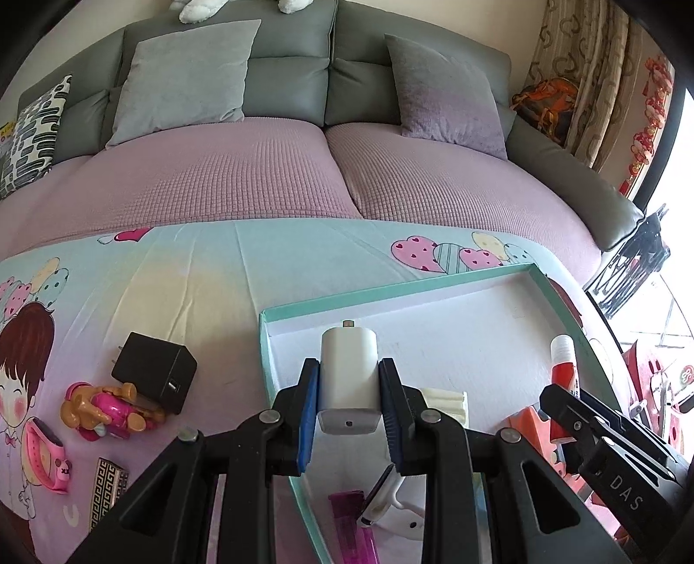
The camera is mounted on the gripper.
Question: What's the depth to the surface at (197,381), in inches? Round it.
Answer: 6 in.

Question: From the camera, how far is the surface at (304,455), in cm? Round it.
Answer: 7 cm.

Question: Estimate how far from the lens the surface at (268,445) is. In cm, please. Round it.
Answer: 7 cm.

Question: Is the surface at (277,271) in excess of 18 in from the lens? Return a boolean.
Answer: False

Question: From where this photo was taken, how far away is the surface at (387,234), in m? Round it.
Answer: 0.30 m.

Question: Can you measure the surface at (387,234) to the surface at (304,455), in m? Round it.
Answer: 0.26 m.

